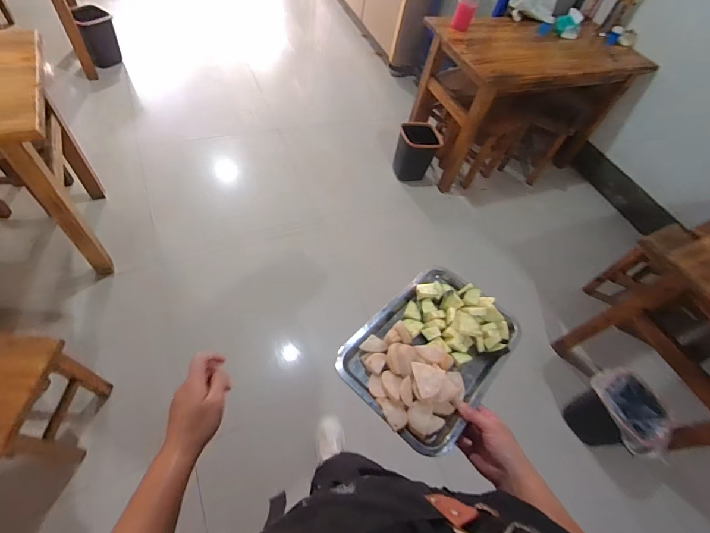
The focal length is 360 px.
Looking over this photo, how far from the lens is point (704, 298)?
1009 millimetres

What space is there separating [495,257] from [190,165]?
69.14 inches

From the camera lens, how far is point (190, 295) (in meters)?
1.485

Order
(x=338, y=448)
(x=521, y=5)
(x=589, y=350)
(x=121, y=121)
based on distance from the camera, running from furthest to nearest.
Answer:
(x=121, y=121) → (x=521, y=5) → (x=589, y=350) → (x=338, y=448)

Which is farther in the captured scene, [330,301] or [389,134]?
[389,134]

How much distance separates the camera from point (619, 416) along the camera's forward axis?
121.2cm

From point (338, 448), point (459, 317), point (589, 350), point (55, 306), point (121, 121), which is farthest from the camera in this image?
point (121, 121)

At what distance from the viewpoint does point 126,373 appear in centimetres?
130.2

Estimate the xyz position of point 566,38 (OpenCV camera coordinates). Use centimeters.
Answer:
(111.0, -119.4, 186.5)

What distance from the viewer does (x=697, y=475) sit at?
53.05 inches

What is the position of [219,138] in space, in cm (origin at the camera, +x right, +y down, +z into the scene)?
(-80.2, -75.7, 211.3)

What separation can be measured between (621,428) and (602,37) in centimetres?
188.2

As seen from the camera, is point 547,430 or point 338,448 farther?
point 547,430

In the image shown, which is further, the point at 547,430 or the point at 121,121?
the point at 121,121

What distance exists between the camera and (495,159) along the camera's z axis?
2.148m

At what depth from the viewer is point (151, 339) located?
1365 mm

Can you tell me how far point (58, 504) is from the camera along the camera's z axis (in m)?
1.110

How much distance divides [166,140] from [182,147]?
8.9 cm

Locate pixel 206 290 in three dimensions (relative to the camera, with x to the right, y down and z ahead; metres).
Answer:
(-0.636, 0.103, 1.521)

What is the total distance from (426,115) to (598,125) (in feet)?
3.662

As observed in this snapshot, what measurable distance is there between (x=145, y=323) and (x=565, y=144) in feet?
7.835

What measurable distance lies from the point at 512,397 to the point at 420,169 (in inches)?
50.86

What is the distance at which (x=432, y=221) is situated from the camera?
2.147 meters
